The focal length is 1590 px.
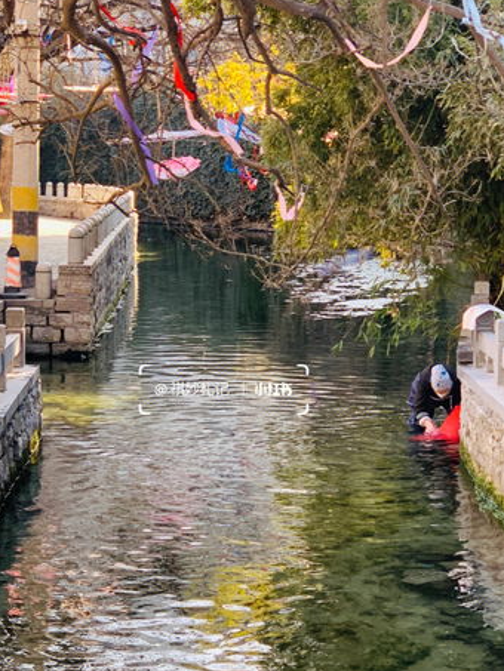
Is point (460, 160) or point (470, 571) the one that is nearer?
point (470, 571)

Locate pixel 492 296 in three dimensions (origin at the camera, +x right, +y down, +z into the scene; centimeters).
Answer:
(362, -58, 2399)

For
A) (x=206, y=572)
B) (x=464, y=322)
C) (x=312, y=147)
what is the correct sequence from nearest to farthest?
(x=206, y=572), (x=464, y=322), (x=312, y=147)

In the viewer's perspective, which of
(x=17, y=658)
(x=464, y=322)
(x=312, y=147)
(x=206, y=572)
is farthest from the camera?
(x=312, y=147)

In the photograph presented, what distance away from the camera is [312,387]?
25.4m

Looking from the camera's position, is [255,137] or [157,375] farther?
[157,375]

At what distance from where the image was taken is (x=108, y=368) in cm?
2704

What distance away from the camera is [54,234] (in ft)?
142

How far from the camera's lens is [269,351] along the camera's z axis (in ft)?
95.7

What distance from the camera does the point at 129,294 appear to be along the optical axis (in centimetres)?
3895

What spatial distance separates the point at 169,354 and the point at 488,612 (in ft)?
50.5

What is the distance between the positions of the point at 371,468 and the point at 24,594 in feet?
21.5

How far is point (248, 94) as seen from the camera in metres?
33.9

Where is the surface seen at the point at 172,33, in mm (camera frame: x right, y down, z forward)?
(-471, -1791, 9481)

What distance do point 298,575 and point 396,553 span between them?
1.30m

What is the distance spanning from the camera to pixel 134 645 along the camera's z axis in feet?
41.5

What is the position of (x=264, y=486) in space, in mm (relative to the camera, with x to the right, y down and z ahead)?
(147, 1764, 18503)

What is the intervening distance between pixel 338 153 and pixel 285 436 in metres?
4.33

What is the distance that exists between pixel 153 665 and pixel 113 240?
974 inches

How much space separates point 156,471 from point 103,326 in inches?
512

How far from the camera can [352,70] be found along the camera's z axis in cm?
2278

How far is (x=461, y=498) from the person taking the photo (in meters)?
18.1

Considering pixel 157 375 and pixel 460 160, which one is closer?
pixel 460 160
